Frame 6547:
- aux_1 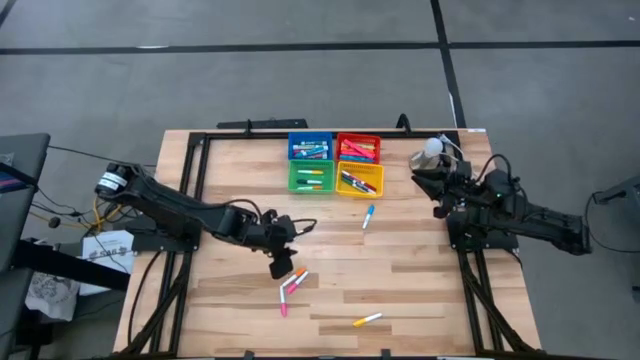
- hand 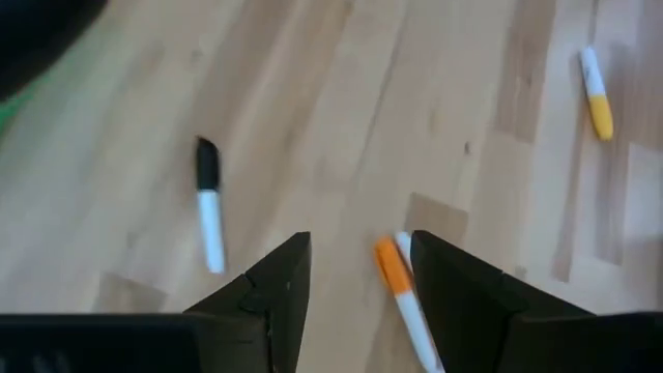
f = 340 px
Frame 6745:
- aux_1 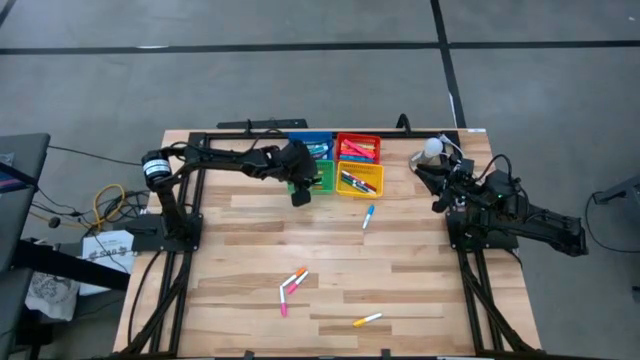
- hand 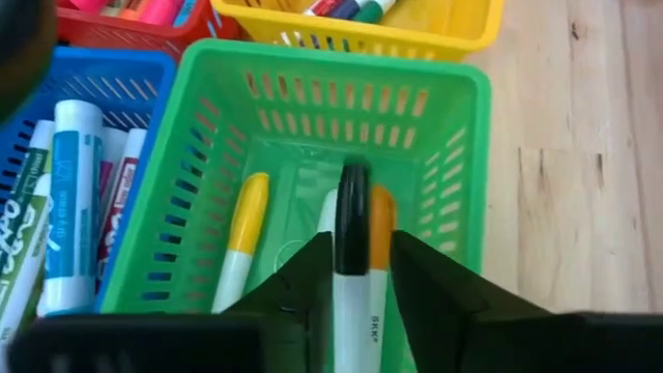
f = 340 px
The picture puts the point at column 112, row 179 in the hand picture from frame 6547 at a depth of 0.214 m.
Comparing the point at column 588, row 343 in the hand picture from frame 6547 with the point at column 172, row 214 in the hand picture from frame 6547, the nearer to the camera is the point at column 588, row 343 in the hand picture from frame 6547.
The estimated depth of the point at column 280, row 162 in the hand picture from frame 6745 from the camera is 0.172 m.
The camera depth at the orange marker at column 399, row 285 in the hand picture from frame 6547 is 0.220 m.
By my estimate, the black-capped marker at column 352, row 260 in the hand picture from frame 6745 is 0.126 m from the camera.
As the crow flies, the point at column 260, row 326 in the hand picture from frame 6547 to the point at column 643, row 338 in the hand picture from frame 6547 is 0.050 m.
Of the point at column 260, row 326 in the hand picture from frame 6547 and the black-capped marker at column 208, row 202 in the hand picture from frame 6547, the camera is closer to the point at column 260, row 326 in the hand picture from frame 6547.
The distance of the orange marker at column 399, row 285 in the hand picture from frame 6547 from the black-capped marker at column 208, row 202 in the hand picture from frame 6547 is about 0.134 m.
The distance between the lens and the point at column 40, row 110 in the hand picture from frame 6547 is 0.216 m.
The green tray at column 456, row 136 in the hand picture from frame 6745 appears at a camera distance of 0.126 m.
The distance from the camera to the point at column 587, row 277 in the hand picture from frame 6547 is 0.251 m.
